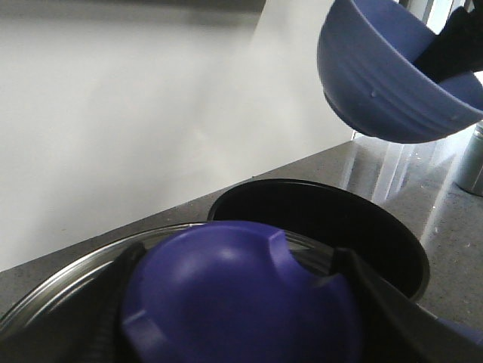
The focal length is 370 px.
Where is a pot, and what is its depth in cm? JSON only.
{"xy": [318, 226], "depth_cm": 39.2}
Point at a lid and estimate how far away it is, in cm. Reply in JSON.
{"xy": [68, 284], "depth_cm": 22.0}
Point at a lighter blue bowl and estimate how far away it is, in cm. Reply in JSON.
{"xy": [392, 72], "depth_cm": 23.5}
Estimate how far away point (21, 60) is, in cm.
33.3
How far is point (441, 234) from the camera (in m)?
0.572
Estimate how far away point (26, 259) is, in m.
0.411
